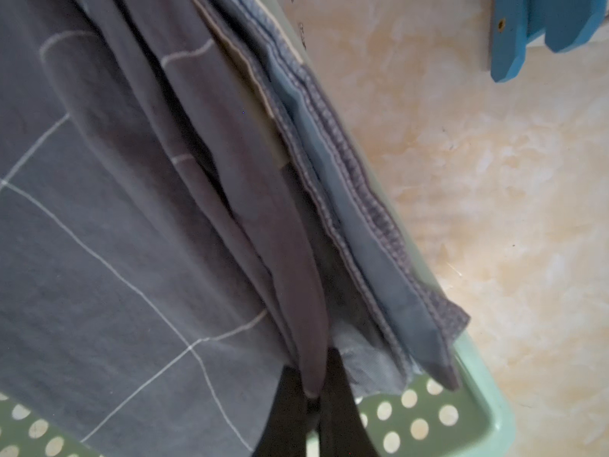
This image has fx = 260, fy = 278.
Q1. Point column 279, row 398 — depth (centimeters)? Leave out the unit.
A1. 7.0

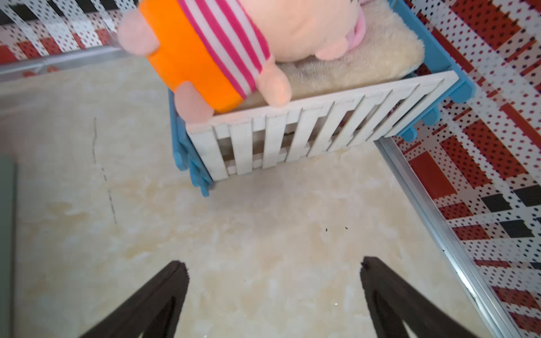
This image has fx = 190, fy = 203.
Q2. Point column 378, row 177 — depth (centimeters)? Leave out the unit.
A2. 26.5

